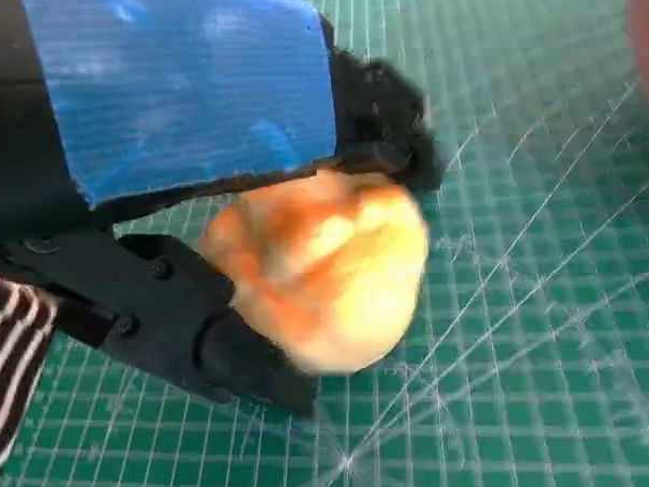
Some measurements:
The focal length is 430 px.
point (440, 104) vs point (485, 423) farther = point (440, 104)
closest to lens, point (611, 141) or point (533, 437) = point (533, 437)
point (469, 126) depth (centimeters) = 21
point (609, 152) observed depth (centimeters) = 19
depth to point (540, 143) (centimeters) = 20
